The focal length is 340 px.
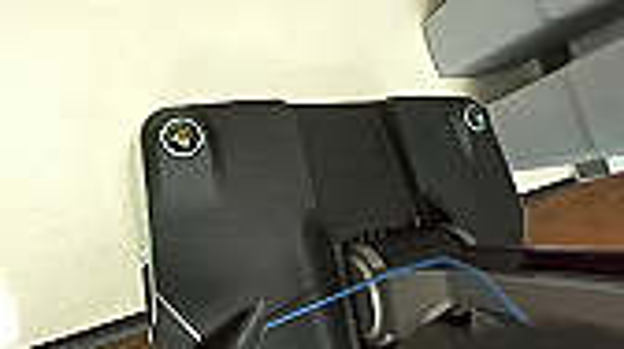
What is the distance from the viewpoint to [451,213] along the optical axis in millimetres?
566

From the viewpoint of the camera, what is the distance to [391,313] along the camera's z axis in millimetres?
376

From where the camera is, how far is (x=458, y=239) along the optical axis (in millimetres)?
451

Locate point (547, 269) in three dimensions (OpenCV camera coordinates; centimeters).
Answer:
(19.1, 7.7, 27.2)

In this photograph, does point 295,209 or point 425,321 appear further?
point 295,209

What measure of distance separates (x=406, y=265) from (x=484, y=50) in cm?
59.2

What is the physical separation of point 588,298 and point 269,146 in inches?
15.11

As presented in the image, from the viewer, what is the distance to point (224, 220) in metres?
0.441

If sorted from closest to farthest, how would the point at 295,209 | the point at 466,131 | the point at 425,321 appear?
1. the point at 425,321
2. the point at 295,209
3. the point at 466,131

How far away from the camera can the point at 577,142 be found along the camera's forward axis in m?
0.728

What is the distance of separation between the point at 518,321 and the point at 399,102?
439mm

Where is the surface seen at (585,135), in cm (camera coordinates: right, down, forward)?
(58.1, -8.3, 71.5)

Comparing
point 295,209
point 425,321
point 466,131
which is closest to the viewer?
point 425,321

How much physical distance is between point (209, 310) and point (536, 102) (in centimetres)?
84.0

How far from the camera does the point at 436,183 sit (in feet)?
1.884

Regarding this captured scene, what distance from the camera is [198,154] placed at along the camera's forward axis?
0.453 meters

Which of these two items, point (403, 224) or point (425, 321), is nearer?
point (425, 321)

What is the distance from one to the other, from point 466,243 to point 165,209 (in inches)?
15.38

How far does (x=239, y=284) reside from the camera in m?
0.420

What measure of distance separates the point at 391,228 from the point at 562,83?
563 mm

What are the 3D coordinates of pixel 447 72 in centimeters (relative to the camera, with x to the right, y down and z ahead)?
(37.2, -28.1, 92.4)

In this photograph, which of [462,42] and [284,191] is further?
[462,42]

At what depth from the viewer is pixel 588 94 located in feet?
2.311
